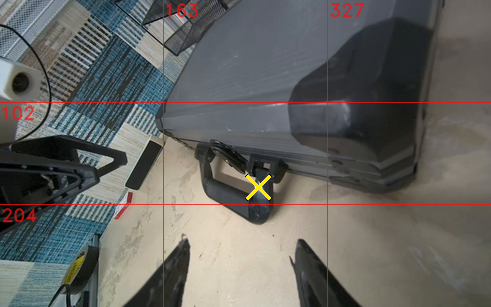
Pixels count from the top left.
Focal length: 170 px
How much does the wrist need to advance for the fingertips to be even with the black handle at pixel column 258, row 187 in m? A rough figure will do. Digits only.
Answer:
0.08
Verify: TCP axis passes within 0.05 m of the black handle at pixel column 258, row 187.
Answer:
Yes
